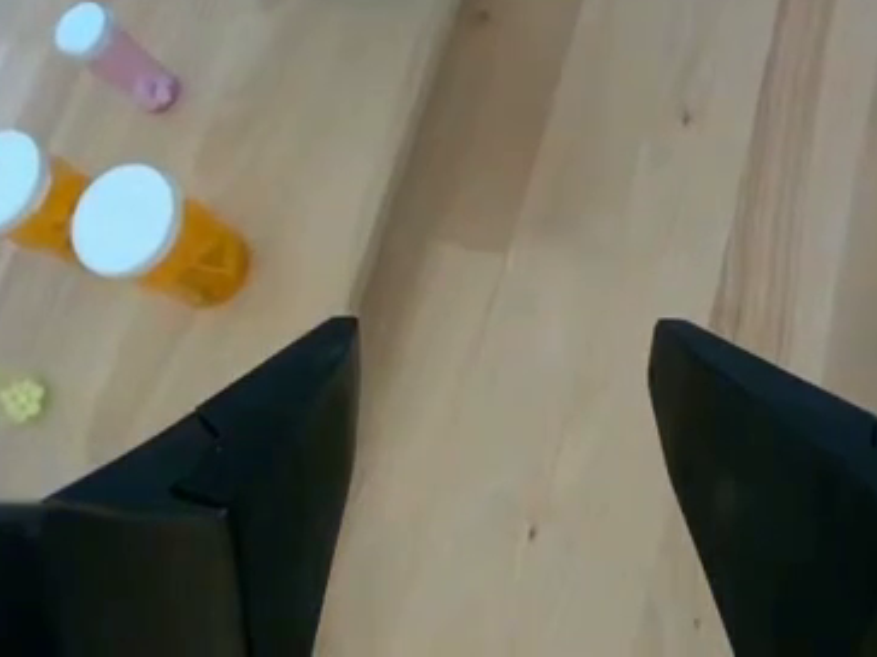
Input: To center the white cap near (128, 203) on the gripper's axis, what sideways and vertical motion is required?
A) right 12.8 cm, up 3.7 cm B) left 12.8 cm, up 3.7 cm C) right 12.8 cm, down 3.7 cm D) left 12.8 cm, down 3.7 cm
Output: D) left 12.8 cm, down 3.7 cm
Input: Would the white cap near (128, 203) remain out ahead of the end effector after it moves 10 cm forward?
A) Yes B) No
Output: A) Yes
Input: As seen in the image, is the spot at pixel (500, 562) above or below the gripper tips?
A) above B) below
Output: B) below
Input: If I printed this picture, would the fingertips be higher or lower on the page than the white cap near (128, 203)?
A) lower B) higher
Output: A) lower
